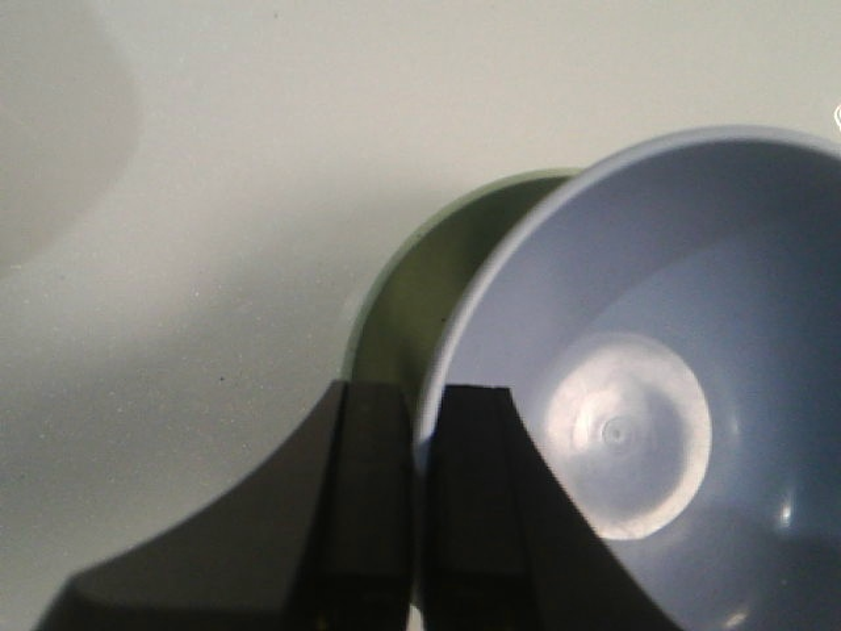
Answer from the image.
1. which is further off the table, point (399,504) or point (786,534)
Point (399,504) is higher.
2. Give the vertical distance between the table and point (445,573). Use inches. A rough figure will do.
Its height is 6 inches.
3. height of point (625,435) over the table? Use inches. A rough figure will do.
Its height is 3 inches.
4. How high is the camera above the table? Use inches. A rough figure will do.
It's 9 inches up.
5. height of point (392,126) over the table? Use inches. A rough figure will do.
It's 0 inches up.
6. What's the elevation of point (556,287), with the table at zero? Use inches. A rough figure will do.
Its height is 3 inches.
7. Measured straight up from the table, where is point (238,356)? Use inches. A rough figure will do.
Its height is 0 inches.
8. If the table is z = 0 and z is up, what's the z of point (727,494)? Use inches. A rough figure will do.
Its height is 3 inches.
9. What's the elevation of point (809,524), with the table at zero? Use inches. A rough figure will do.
Its height is 3 inches.
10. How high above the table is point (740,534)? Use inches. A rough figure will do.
It's 3 inches up.
